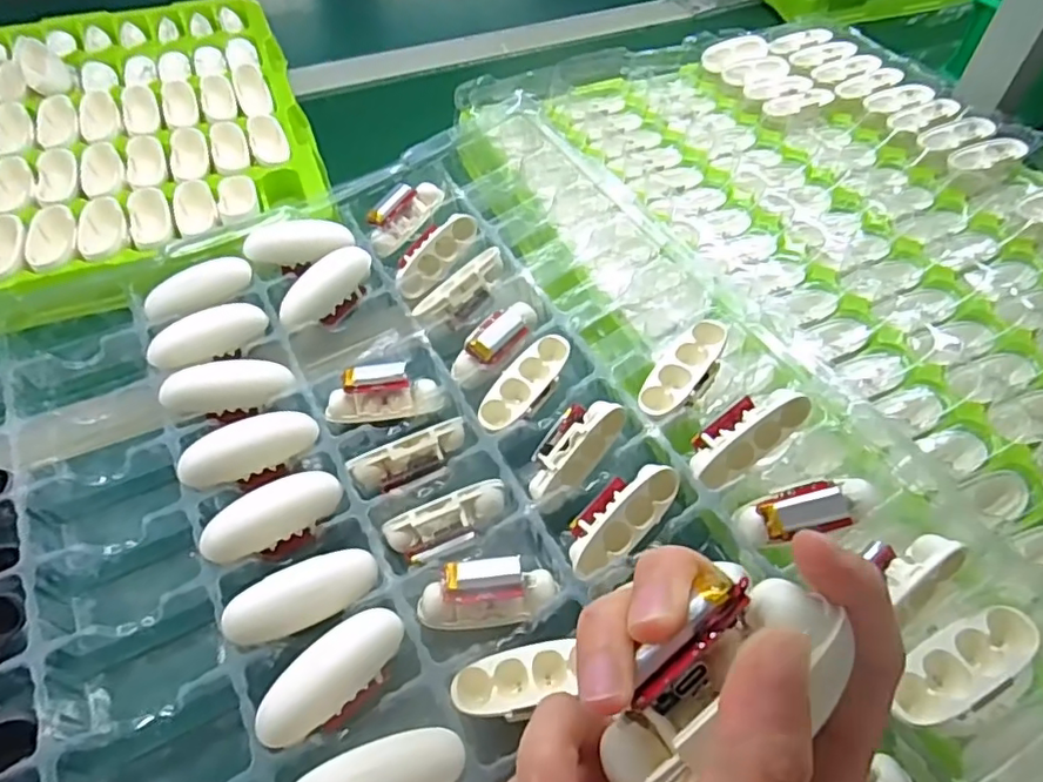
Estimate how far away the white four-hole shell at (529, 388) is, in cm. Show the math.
Opposite edges: (563, 336), (488, 430)
True size ≈ 6.5 cm
Size in the image = √((563 - 488)² + (430 - 336)²) = 120 px
Focal length ≈ 660 px
Distance from the camera = focal length × true size / size in the image = 660 × 6.5 / 120 = 35.8 cm
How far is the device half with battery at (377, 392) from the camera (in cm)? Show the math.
Opposite edges: (325, 410), (444, 398)
True size ≈ 6.6 cm
Size in the image = √((444 - 325)² + (410 - 398)²) = 120 px
Distance from the camera = focal length × true size / size in the image = 660 × 6.6 / 120 = 36.3 cm
